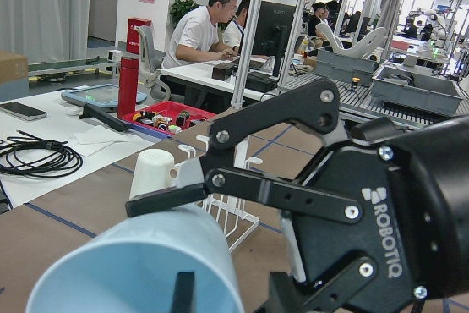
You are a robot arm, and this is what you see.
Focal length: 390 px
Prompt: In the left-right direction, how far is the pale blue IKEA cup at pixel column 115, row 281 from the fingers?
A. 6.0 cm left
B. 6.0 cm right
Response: A

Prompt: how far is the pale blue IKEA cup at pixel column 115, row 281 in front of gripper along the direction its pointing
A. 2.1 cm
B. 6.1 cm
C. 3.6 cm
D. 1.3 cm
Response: C

